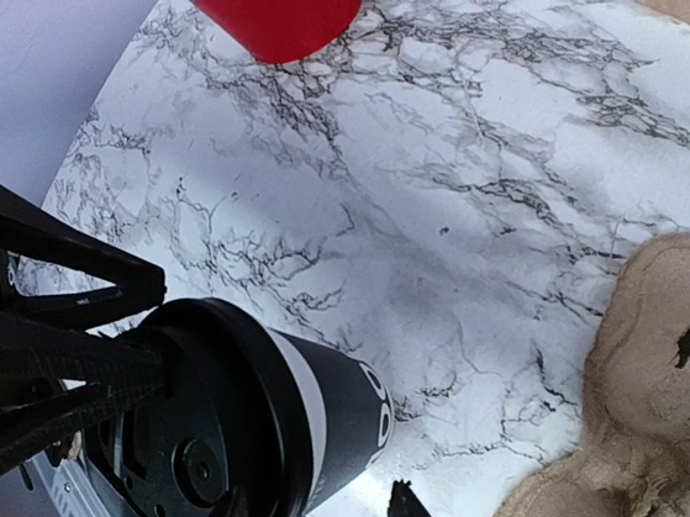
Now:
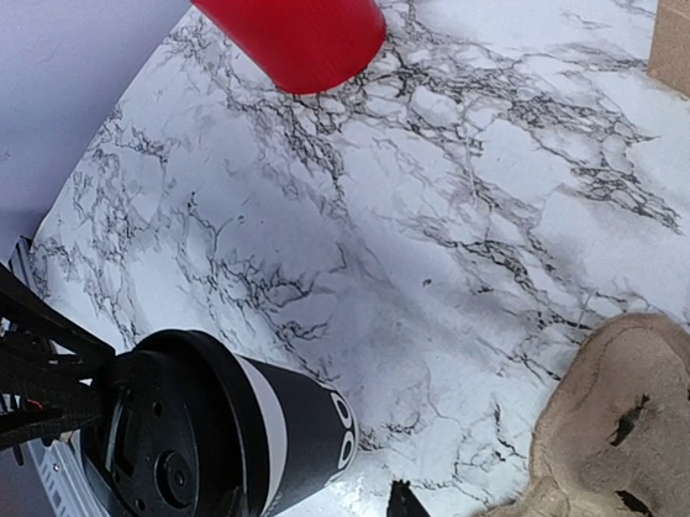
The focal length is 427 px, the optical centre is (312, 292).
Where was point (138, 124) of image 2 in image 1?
[117, 121]
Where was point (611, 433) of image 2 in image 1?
[672, 357]
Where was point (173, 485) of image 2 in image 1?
[196, 481]
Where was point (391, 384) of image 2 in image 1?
[421, 344]
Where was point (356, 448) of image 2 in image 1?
[392, 421]
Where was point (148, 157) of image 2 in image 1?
[130, 151]
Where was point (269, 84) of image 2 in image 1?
[249, 58]
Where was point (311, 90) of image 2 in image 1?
[294, 57]
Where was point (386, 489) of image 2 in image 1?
[430, 460]
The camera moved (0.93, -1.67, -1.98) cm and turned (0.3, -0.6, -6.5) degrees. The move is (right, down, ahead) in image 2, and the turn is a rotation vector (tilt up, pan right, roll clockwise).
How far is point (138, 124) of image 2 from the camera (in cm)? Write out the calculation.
Match in image 1: (117, 121)
Lens distortion: too large to triangulate
Depth ~ 41.4 cm
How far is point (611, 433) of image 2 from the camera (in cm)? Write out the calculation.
Match in image 1: (672, 357)
Lens distortion: too large to triangulate
Depth ~ 12.8 cm
